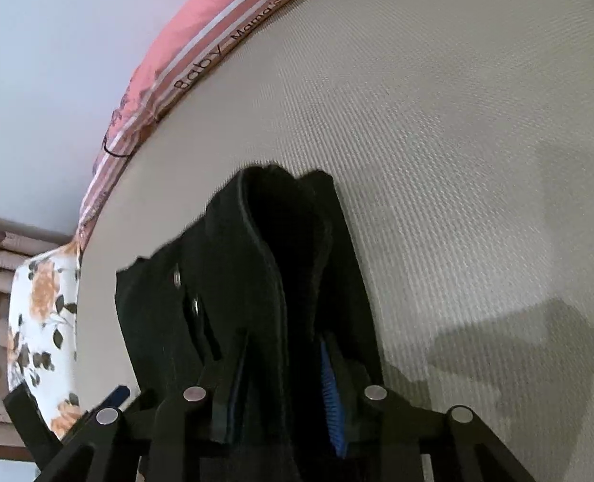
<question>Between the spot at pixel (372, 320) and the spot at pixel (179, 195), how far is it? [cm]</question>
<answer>About 25.5 centimetres.</answer>
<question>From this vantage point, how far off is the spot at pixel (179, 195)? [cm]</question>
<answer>About 30.7 centimetres.</answer>
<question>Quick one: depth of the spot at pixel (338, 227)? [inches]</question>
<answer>About 6.2 inches.</answer>
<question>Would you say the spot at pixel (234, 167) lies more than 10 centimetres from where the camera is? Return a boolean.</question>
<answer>True</answer>
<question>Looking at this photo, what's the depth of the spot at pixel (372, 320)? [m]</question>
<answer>About 0.137 metres.</answer>
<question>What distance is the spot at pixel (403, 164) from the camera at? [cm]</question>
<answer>About 15.1 centimetres.</answer>
